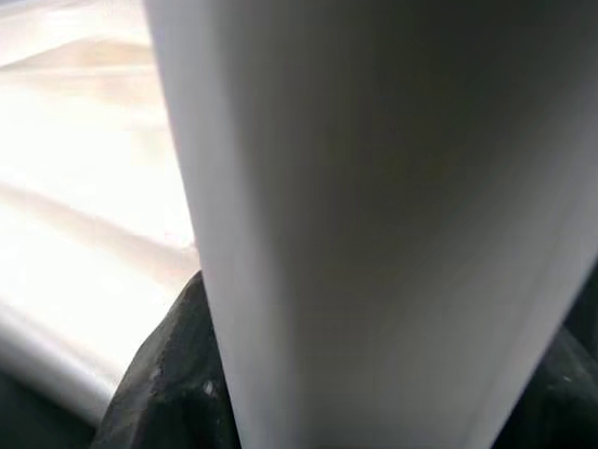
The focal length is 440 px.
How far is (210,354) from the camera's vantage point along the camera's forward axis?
6.1 centimetres

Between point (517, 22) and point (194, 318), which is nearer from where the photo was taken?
point (517, 22)

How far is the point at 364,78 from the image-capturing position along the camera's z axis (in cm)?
4.4

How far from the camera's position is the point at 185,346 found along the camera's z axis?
0.204 ft

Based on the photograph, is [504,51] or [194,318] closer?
[504,51]

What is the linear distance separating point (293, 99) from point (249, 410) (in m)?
0.043

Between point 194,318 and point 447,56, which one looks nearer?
point 447,56

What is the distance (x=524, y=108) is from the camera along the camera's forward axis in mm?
50

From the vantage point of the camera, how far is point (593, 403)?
56mm

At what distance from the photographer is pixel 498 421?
6.1cm

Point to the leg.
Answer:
(368, 175)

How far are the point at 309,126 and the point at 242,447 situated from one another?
4.8 cm

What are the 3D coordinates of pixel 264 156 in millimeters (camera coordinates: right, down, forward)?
(-4, -8, 51)

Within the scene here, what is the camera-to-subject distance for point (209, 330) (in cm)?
6.3

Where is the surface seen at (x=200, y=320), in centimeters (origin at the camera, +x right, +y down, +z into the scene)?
(-1.5, 1.4, 6.5)

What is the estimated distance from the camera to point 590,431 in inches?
2.19

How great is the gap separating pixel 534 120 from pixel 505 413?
0.132ft
